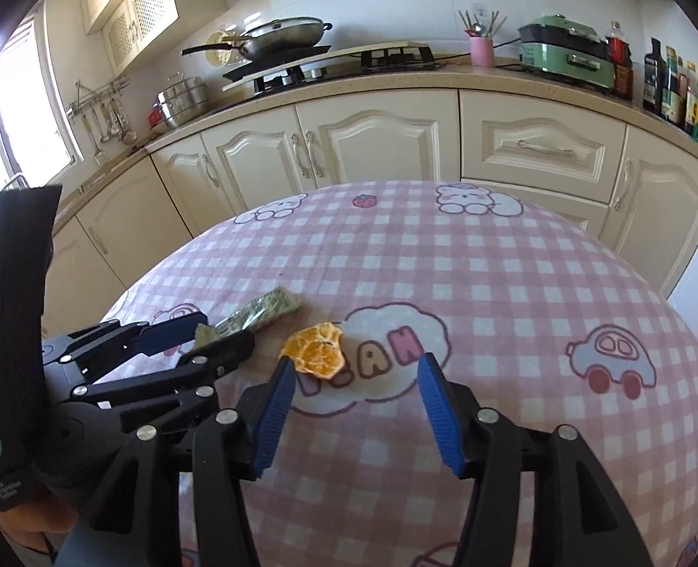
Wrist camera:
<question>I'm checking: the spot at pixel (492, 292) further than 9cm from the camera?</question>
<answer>Yes</answer>
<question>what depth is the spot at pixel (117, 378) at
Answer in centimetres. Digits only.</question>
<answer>16.4</answer>
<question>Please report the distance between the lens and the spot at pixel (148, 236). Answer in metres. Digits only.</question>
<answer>1.024</answer>
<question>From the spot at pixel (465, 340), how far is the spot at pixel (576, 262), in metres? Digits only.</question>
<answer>0.107</answer>
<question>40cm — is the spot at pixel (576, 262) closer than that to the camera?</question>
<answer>Yes</answer>
